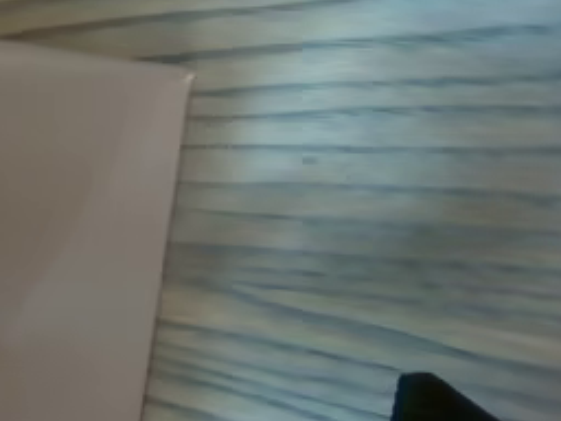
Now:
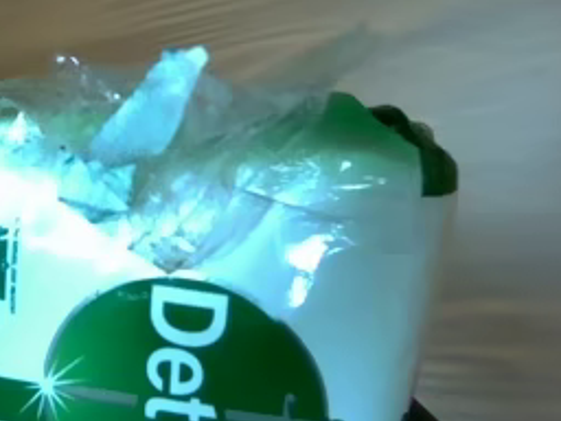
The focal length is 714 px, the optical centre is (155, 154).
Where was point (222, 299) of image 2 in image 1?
moved
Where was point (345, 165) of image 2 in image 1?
moved
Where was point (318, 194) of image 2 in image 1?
moved
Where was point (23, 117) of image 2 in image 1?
moved
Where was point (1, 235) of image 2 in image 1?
moved
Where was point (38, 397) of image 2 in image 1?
moved
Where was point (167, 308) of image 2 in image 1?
moved
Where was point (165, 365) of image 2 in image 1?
moved
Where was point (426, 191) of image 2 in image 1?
moved
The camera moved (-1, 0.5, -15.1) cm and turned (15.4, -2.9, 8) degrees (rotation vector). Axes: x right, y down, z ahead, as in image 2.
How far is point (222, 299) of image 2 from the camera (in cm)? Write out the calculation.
Same point in image 1: it moved, so can't triangulate
Depth by eye ≈ 6.5 cm
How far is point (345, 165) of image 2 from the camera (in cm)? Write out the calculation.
Same point in image 1: it moved, so can't triangulate
Depth by eye ≈ 6.3 cm
